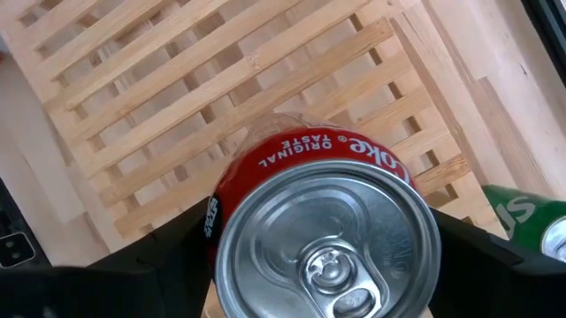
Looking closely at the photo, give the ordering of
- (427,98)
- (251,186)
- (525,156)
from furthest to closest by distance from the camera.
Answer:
(525,156), (427,98), (251,186)

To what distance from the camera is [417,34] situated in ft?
1.138

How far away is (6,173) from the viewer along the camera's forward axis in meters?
0.417

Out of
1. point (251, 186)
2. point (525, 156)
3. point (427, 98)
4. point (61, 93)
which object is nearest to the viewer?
point (251, 186)

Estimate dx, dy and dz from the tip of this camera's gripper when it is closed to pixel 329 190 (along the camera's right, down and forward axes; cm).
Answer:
(-0.1, -1.1, -4.4)

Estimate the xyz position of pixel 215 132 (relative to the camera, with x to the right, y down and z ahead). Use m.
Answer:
(-0.055, -0.019, 0.215)

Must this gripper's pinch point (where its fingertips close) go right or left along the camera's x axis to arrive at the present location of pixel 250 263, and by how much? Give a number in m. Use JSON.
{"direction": "left", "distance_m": 0.019}

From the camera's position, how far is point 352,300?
0.227 feet

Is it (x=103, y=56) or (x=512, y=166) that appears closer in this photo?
(x=103, y=56)

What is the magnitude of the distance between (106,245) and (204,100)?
13.01 inches

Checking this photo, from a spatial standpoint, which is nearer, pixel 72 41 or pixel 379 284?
pixel 379 284

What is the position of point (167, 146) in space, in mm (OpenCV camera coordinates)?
(-93, -10, 219)

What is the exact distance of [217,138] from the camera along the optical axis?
0.215 m

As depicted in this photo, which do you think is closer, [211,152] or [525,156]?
[211,152]

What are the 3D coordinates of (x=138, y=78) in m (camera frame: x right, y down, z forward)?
(-0.114, -0.061, 0.216)

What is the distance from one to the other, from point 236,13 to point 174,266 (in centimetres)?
18.9

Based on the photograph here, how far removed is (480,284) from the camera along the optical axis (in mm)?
65

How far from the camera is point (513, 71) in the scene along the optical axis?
0.340 meters

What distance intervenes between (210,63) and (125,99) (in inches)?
2.86

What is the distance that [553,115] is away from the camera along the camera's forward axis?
0.340m

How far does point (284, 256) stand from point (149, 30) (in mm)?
211

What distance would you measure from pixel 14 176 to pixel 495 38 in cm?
67.5

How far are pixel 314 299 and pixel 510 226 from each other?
0.949 ft

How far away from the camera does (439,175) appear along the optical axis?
20.0 cm

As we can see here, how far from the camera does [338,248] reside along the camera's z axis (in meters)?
0.065

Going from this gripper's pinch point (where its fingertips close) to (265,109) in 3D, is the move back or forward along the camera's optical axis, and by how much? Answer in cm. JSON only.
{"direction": "forward", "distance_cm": 10.1}

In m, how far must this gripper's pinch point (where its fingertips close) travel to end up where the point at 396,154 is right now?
0.115
